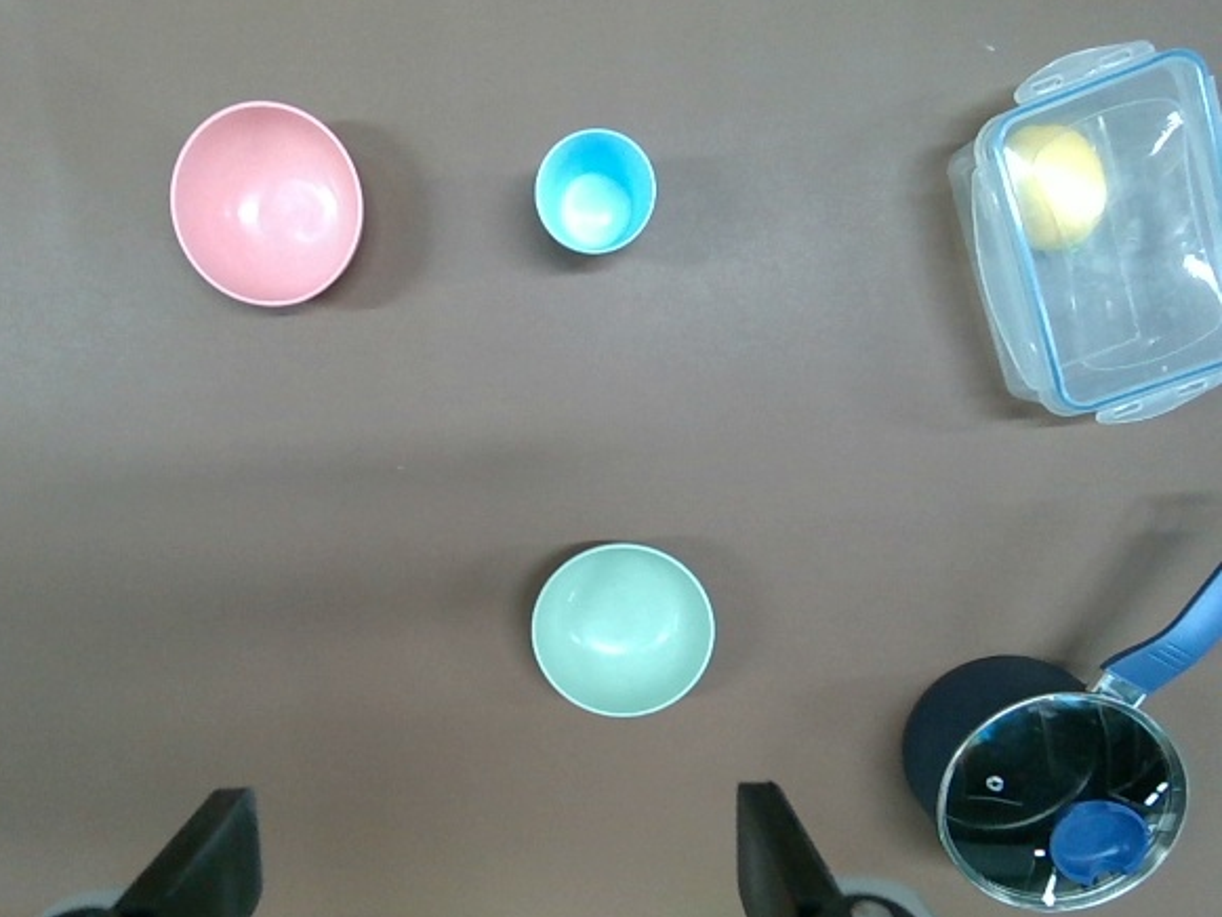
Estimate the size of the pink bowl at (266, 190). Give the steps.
Actual size ≈ 14.1 cm
Edge pixels: (267, 102), (267, 306)
Size in pixels = 306 − 102 = 204 px
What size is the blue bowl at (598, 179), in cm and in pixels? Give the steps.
Actual size ≈ 8.3 cm
Edge pixels: (595, 129), (595, 253)
Size in pixels = 253 − 129 = 124 px
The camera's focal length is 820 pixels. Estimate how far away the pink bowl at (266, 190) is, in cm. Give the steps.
Distance from the camera = focal length × actual size / size in pixels = 820 × 14.1 / 204 = 56.7 cm
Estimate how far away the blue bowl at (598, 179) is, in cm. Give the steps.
Distance from the camera = focal length × actual size / size in pixels = 820 × 8.3 / 124 = 54.9 cm
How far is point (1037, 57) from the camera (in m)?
0.560
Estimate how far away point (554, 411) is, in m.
0.628
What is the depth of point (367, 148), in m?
0.598
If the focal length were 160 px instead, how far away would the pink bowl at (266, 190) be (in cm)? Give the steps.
Distance from the camera = focal length × actual size / size in pixels = 160 × 14.1 / 204 = 11.1 cm
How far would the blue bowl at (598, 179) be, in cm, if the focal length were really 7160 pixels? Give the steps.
Distance from the camera = focal length × actual size / size in pixels = 7160 × 8.3 / 124 = 479.3 cm
